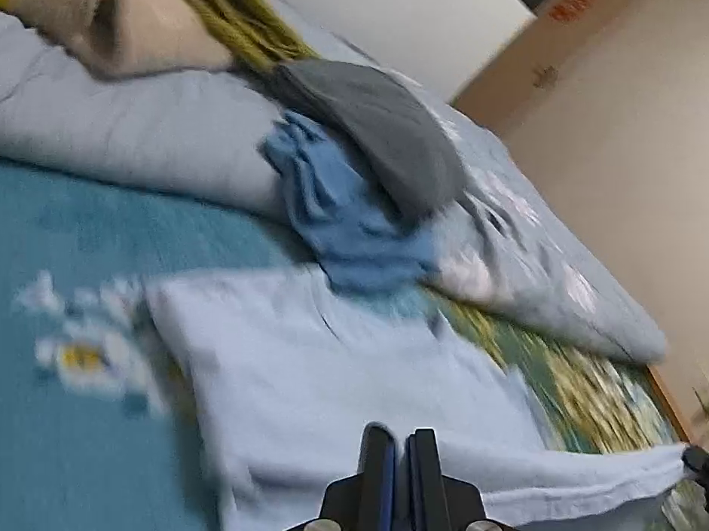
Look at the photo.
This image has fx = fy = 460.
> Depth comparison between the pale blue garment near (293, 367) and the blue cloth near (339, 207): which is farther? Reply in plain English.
Of the pale blue garment near (293, 367) and the blue cloth near (339, 207), the camera is farther from the blue cloth.
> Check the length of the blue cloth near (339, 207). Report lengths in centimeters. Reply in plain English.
The maximum extent of the blue cloth near (339, 207) is roughly 19.3 centimetres.
